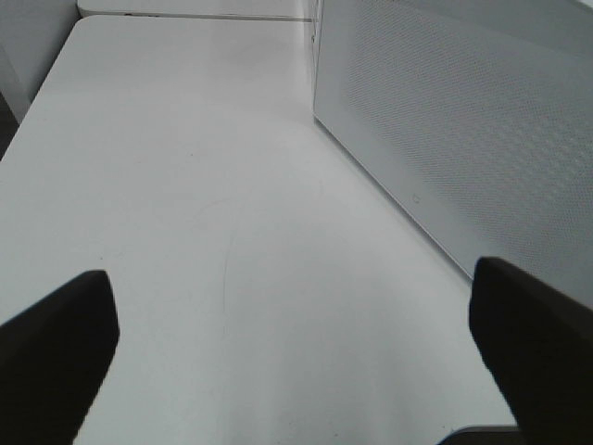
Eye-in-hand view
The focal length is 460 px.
### If I'm looking through this camera, how far away is the spot at 343,362? Round it. Use a full sentence.
The photo places the spot at 343,362 at a depth of 36 cm.

### Quick sanity check: the spot at 105,94 more than 120 cm out from the camera? (yes/no)
No

### From the camera, how far is the white perforated panel at 463,121? Round it. Use a full sentence. If it isn't there, say "N/A".
Along the camera's viewing axis, the white perforated panel at 463,121 is 34 cm out.

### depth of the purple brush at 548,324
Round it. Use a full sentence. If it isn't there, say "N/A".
N/A

